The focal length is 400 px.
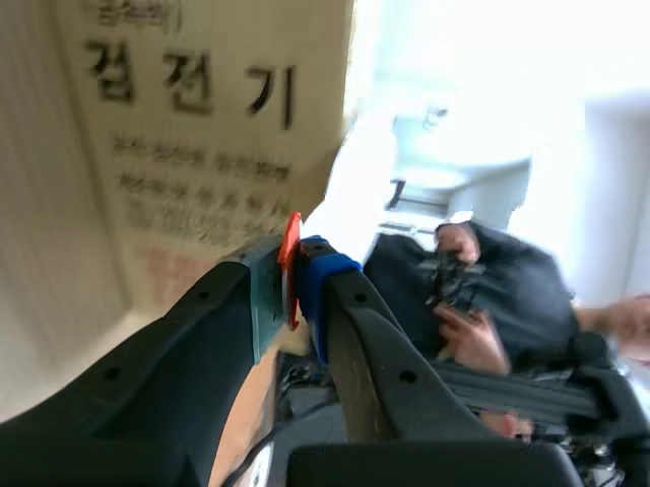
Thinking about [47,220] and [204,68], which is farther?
[47,220]

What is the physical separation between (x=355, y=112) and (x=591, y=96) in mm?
2822

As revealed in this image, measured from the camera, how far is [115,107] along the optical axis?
15.0cm

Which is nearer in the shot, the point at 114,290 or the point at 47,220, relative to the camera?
the point at 47,220

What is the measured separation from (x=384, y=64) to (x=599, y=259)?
1.86 metres

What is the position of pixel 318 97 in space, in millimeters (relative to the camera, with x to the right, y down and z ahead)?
(-4, -47, 131)

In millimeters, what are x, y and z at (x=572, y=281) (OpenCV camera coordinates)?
(1569, 265, 2560)

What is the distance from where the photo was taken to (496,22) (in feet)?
6.07

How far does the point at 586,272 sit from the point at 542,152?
2.716 feet

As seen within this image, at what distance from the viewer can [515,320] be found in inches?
38.81

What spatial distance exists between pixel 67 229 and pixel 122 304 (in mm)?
63

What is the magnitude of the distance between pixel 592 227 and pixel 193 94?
2.96 m

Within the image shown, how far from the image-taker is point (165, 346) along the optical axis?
0.223 feet

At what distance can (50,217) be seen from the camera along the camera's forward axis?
0.15 m

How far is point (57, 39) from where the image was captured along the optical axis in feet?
0.46

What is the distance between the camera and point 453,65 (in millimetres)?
2321

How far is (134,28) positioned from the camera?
13.1 cm

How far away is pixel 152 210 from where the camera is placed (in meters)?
0.17

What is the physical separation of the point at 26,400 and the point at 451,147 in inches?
114.89

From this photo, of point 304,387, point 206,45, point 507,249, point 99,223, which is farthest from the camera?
point 507,249

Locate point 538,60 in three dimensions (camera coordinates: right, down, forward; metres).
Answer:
(1.105, -0.962, 2.090)

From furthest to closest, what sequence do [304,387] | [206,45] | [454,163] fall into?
[454,163] → [304,387] → [206,45]
